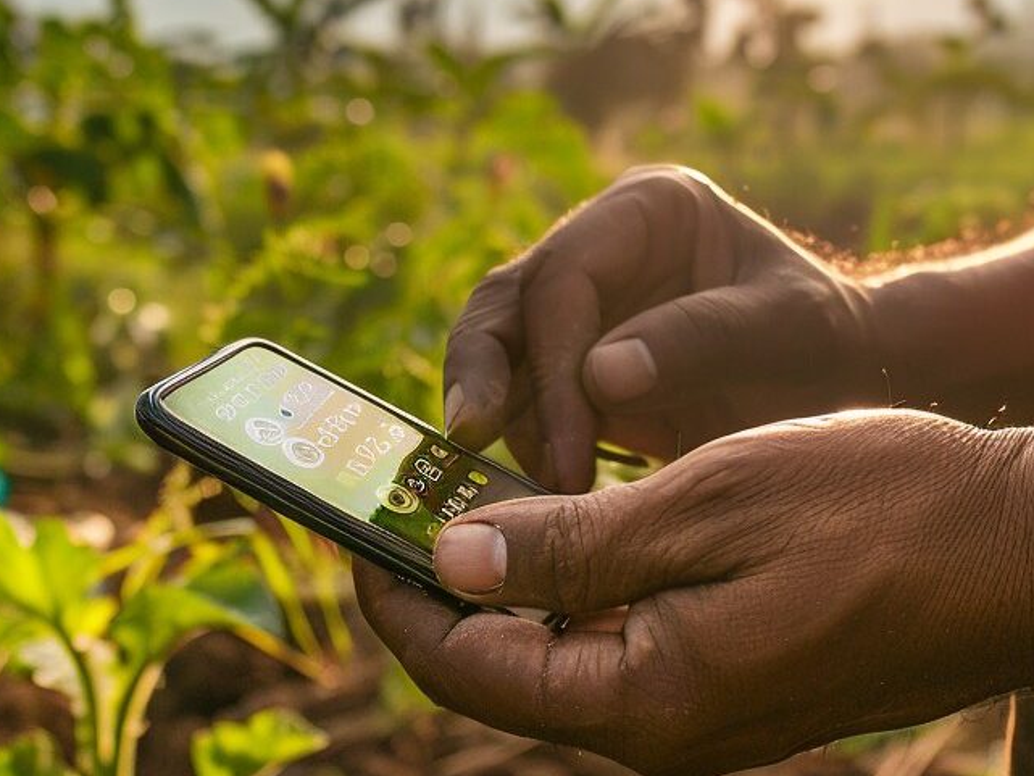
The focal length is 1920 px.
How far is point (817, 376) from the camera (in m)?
0.565
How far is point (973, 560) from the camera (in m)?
0.408
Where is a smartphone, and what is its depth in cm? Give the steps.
Location: (326, 452)
Edges: (157, 383), (544, 492)
Apparent size = sqrt((544 - 157)^2 + (492 - 383)^2) = 402 px
Physical size ≈ 10.5 cm
Depth = focal length * physical size / apparent size = 1920 * 10.5 / 402 = 50.1 cm
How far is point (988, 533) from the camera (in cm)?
40.7
